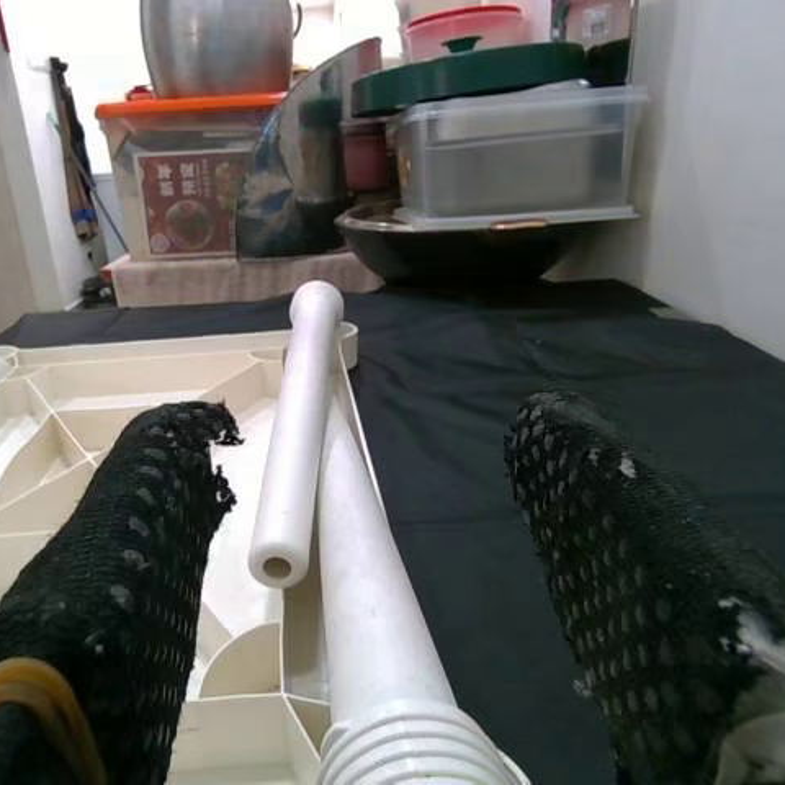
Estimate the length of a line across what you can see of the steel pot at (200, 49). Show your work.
True size ≈ 28.5 cm
Opposite edges: (144, 49), (291, 49)
Size in the image = 291 - 144 = 147 px
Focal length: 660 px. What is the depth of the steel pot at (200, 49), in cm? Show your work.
Depth = focal length × true size / size in the image = 660 × 28.5 / 147 = 128.0 cm
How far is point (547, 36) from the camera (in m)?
1.08
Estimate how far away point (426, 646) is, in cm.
21.0
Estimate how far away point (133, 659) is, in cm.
6.4
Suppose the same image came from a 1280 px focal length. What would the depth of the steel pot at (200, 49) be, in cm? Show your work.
Depth = focal length × true size / size in the image = 1280 × 28.5 / 147 = 248.2 cm
